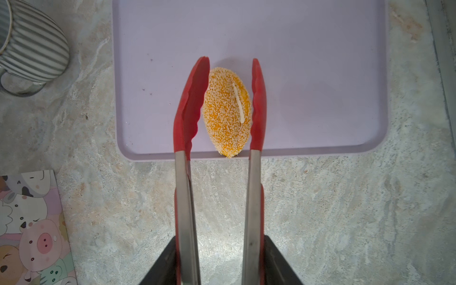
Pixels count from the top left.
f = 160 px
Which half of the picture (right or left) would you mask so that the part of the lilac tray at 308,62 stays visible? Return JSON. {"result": "left"}
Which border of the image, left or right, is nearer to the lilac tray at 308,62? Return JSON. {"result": "right"}
